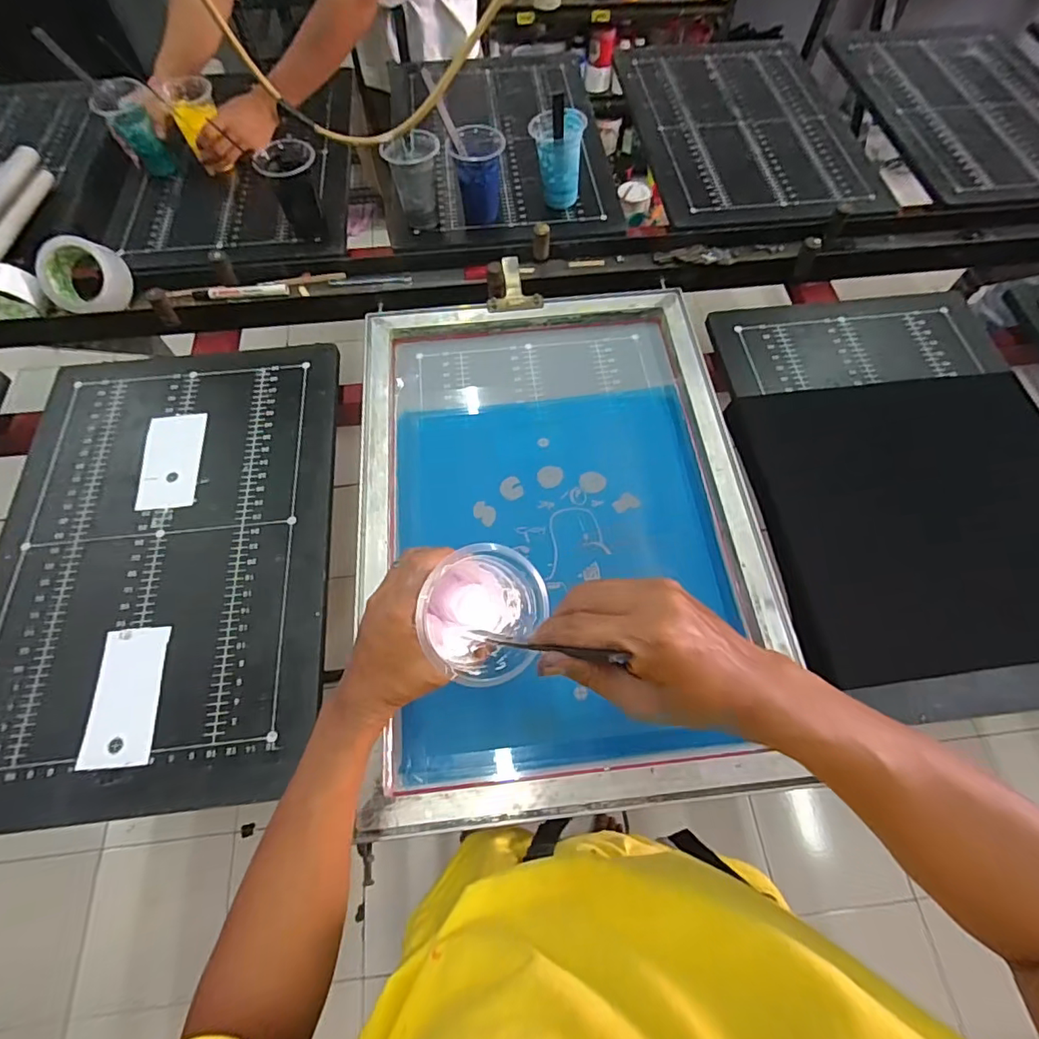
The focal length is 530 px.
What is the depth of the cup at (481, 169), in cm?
84.5
